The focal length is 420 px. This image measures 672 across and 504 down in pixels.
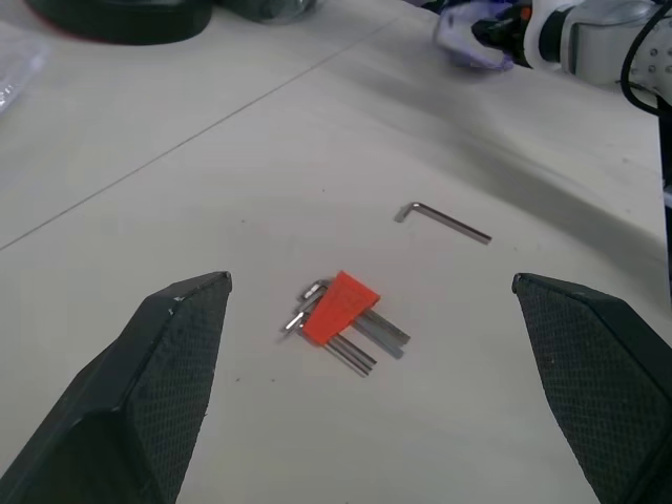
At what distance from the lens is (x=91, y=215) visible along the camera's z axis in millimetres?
264

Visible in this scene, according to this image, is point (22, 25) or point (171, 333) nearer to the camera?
point (171, 333)

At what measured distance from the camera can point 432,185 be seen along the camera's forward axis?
0.350m

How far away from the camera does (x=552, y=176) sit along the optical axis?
39.5cm

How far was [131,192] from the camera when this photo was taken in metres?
0.283

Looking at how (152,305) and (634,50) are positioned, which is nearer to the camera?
(152,305)

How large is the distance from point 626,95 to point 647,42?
0.125 feet

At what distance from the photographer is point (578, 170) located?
410mm

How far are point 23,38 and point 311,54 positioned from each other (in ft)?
0.931

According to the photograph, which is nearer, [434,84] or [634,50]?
[634,50]

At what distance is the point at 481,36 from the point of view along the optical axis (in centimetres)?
43.4

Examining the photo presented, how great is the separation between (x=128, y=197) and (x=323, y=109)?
0.672 feet

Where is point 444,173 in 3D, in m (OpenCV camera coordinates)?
(0.097, -0.072, 0.366)

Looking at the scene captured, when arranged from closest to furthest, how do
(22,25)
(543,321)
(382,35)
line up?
(543,321), (22,25), (382,35)

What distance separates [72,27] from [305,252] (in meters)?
0.345

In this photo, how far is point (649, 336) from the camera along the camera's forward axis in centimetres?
6.8

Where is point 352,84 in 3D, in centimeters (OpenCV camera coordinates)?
(1.9, -18.6, 44.9)

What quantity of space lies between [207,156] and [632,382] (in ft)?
1.026

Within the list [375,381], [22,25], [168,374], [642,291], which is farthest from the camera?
[22,25]

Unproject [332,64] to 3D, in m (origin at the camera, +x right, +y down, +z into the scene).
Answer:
(-0.003, -0.218, 0.472)

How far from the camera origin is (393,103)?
0.436m

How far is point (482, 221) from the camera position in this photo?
0.331 meters

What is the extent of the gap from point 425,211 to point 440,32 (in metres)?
0.274
